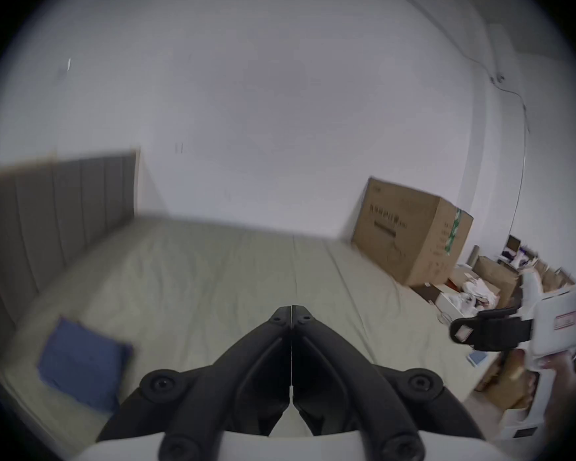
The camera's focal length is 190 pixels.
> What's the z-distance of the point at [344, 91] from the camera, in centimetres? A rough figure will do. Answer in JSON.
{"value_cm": 95}
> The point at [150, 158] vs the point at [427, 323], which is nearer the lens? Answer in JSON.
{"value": "point at [427, 323]"}
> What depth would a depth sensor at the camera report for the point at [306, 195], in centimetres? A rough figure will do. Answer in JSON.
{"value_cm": 117}
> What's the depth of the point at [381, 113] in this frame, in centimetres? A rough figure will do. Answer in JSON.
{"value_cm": 105}
